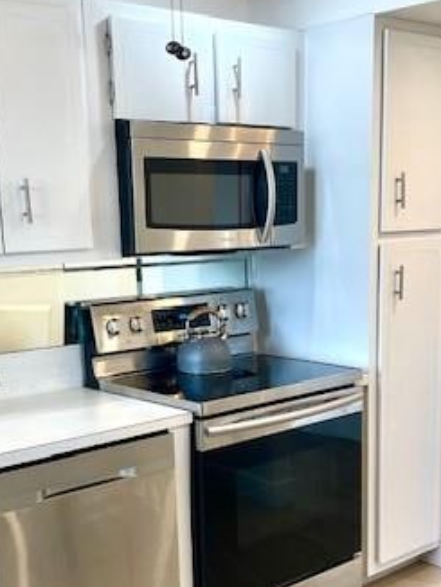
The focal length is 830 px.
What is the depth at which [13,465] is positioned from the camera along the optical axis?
214 cm

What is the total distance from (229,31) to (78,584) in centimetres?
189

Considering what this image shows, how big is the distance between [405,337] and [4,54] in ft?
5.66

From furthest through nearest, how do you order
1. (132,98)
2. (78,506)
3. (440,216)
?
(440,216)
(132,98)
(78,506)

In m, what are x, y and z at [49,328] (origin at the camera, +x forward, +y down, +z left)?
(2.89, 0.12, 0.60)

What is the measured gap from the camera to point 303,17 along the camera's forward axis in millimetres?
3199

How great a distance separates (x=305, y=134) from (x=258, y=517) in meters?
1.44

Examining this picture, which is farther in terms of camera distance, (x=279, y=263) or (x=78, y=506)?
(x=279, y=263)

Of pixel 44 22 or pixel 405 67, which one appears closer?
pixel 44 22

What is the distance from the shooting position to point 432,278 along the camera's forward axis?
10.6 feet

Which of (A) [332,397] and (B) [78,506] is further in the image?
(A) [332,397]

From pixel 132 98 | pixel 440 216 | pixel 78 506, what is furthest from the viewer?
pixel 440 216

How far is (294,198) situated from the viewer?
10.1 ft

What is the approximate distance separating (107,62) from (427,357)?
1.63 m

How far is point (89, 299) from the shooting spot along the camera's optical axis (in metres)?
2.95

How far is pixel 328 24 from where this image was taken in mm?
3115

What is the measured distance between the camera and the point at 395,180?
3.08 meters

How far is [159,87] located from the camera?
2779 millimetres

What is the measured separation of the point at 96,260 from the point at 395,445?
136cm

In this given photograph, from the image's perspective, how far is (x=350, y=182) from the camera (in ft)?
10.1

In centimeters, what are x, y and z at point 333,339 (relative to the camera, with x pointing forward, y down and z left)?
(316, 18, -43)

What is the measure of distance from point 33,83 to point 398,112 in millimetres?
1319

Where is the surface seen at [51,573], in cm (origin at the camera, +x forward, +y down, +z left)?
(220, 76, 46)
